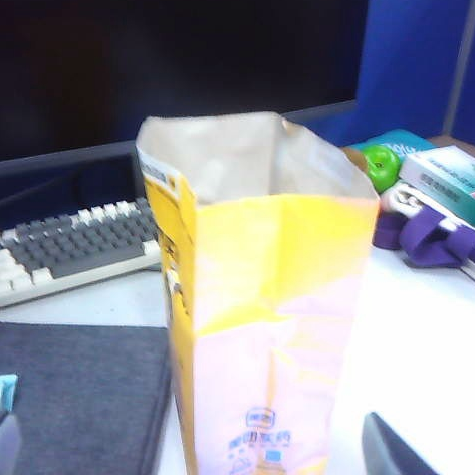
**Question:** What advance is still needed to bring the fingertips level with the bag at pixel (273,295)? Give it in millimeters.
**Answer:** Around 139 mm.

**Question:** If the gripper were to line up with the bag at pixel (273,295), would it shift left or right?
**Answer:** Right.

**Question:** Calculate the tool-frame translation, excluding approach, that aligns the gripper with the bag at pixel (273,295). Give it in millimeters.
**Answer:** Right: 31 mm; down: 71 mm.

